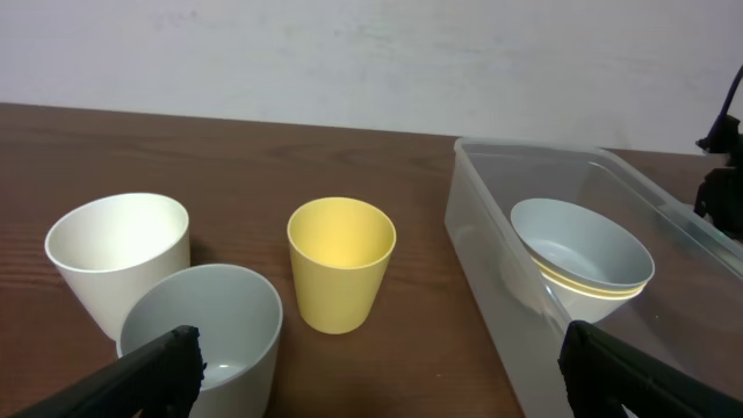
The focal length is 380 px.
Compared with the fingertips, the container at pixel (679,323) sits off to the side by twenty-six centimetres to the right.
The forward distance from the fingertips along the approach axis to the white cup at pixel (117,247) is sixteen centimetres.
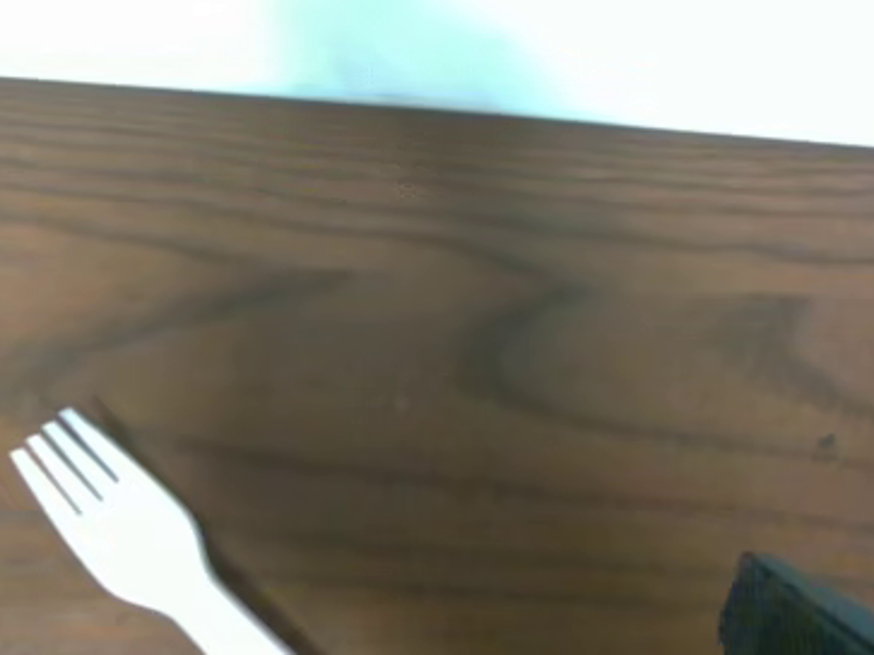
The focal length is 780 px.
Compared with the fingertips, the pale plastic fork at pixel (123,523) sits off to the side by six centimetres to the left.
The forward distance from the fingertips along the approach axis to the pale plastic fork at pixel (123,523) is nine centimetres.
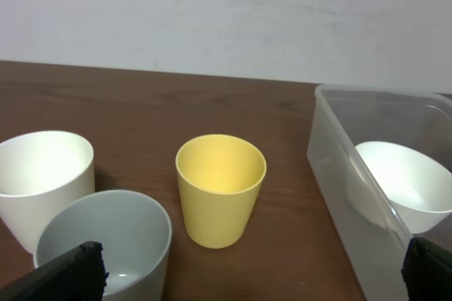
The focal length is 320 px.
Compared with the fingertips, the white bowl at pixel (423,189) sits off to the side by twenty centimetres to the right.
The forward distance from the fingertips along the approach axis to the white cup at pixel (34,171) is sixteen centimetres.
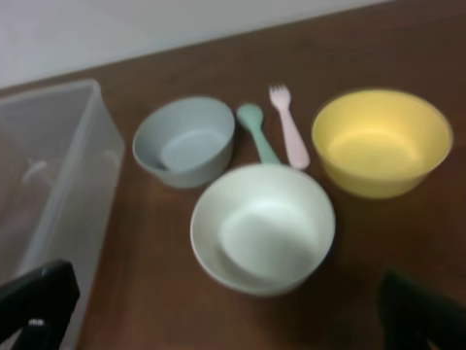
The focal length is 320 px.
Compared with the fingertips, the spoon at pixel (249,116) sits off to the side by three centimetres to the right.
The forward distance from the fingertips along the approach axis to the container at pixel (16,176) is thirty-one centimetres.
